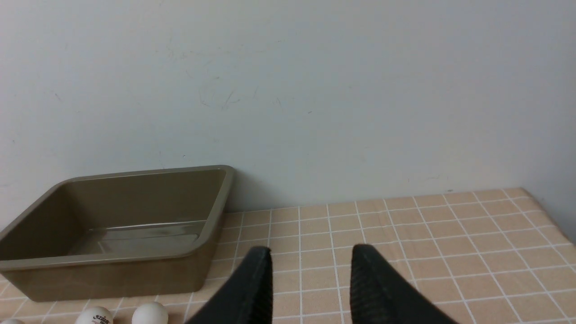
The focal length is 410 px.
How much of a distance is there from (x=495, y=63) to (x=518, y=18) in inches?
2.50

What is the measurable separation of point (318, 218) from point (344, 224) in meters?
0.05

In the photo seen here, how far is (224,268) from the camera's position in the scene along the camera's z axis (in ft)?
1.90

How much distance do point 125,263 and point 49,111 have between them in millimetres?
307

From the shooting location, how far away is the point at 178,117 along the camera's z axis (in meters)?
0.64

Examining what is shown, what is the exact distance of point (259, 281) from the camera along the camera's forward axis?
96 mm

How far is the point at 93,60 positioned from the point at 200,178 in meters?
0.23

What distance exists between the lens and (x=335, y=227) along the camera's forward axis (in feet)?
2.09

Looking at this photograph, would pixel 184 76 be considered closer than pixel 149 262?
No

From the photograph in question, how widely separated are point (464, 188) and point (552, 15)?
0.28 meters

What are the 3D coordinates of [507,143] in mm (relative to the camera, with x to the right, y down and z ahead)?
(329, -40, 641)

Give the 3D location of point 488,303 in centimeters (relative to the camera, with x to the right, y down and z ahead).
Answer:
(22.1, 15.4, 47.3)

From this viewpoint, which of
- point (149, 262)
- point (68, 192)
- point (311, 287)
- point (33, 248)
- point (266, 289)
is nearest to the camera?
point (266, 289)

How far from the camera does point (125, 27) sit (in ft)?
1.89

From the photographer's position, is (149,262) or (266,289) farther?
(149,262)

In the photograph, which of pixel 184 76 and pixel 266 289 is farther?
pixel 184 76

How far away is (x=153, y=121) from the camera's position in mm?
642

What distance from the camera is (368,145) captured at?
0.65 meters

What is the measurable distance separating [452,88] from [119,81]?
0.49 meters

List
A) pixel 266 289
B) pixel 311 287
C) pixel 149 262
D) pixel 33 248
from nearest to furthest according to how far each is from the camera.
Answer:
pixel 266 289 < pixel 149 262 < pixel 311 287 < pixel 33 248

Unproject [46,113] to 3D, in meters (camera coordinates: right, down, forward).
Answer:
(-0.392, -0.088, 0.641)

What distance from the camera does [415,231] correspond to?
0.60 metres

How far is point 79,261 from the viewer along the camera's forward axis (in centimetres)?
48.3
